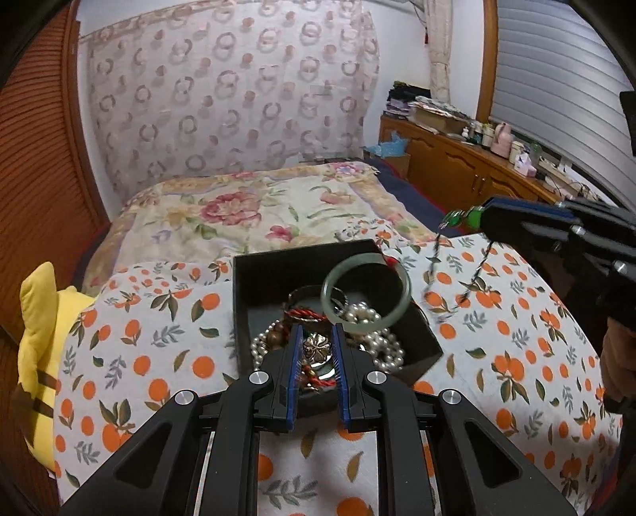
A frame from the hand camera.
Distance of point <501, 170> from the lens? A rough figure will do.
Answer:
990mm
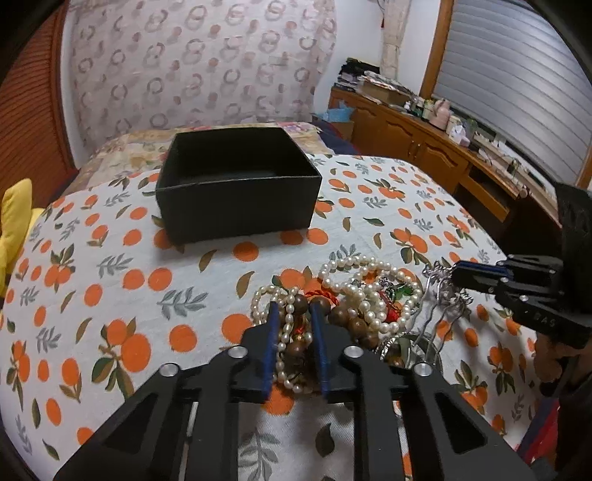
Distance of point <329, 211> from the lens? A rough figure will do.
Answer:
241mm
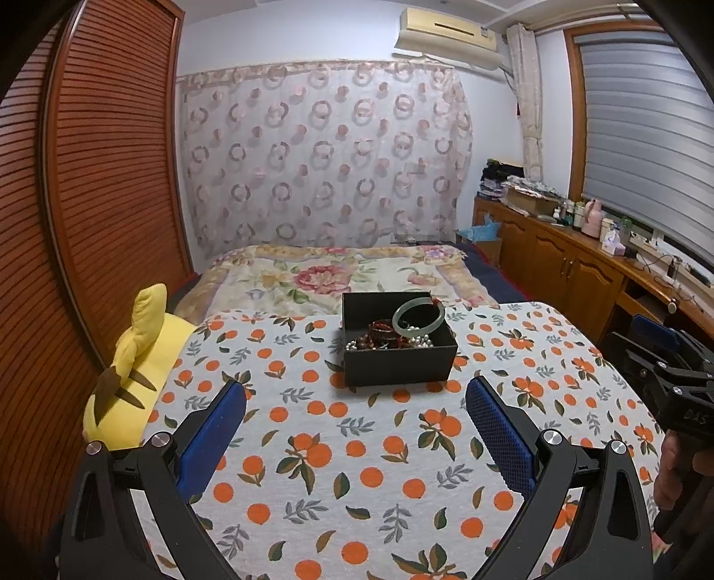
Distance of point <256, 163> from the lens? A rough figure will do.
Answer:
1782mm
